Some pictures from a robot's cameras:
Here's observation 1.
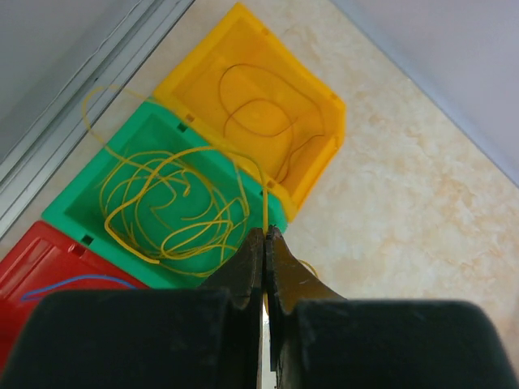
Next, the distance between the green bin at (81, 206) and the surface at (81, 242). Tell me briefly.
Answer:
I get 1.3 in.
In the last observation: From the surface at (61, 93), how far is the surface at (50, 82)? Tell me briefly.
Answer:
Around 0.7 in, point to point.
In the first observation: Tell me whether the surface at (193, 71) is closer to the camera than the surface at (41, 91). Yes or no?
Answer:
yes
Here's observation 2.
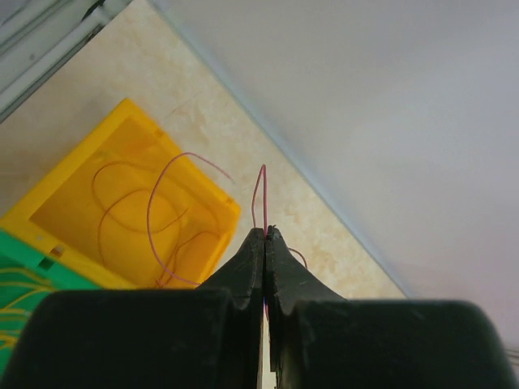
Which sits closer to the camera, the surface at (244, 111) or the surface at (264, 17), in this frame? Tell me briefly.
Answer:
The surface at (264, 17) is closer to the camera.
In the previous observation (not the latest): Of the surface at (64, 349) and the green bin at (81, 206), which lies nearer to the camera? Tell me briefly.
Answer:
That's the surface at (64, 349).
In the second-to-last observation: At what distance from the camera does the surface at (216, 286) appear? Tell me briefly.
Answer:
It's about 3.2 in away.
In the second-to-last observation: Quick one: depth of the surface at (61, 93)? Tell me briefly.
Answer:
About 13.0 in.
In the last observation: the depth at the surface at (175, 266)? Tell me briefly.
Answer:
The surface at (175, 266) sits about 13.0 in away.
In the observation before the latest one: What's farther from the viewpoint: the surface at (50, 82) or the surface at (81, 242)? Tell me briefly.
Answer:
The surface at (50, 82) is deeper.
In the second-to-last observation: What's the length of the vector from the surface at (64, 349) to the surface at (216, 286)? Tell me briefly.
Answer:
Estimated: 2.1 in.
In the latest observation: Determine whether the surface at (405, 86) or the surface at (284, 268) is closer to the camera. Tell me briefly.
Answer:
The surface at (284, 268).
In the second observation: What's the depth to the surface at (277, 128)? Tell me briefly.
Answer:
It's about 18.2 in away.
